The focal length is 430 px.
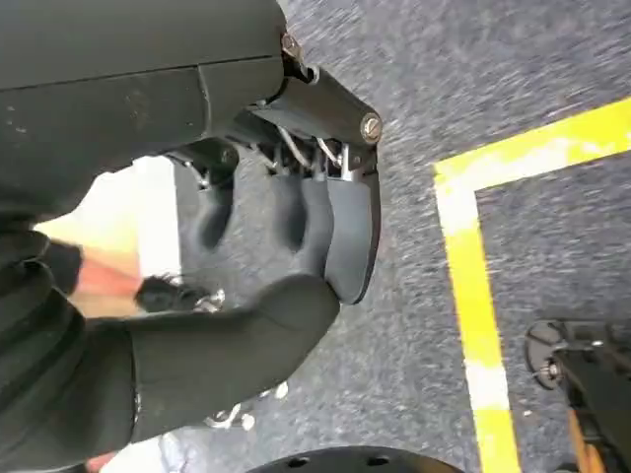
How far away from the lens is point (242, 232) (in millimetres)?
1342

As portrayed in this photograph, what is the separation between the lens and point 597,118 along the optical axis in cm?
62.4

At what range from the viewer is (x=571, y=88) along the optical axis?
651 mm

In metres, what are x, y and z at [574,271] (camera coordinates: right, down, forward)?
(0.412, 0.056, 0.652)

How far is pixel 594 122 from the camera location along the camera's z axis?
62.9 centimetres

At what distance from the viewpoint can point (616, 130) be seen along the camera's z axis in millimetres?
607

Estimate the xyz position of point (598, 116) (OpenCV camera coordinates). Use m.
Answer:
(0.433, -0.183, 0.624)

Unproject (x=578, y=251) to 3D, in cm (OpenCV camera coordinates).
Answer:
(41.6, 2.4, 64.8)

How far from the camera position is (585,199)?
0.64 metres

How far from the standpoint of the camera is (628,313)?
599 millimetres

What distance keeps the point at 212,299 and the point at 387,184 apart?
798 millimetres

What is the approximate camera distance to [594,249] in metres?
0.63

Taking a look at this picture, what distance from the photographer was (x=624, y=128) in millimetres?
599
